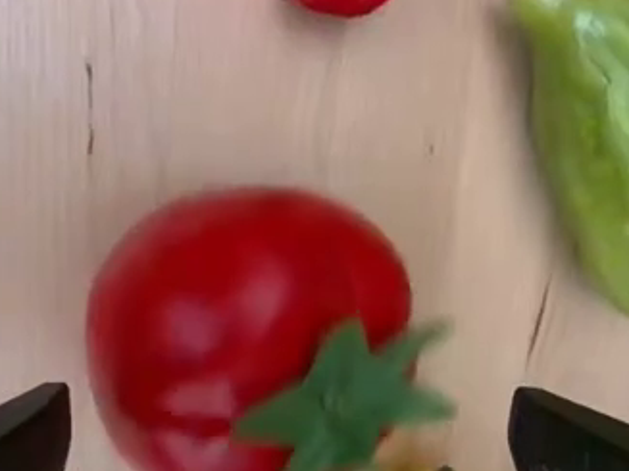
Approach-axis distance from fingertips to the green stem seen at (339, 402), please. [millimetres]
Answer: 7 mm
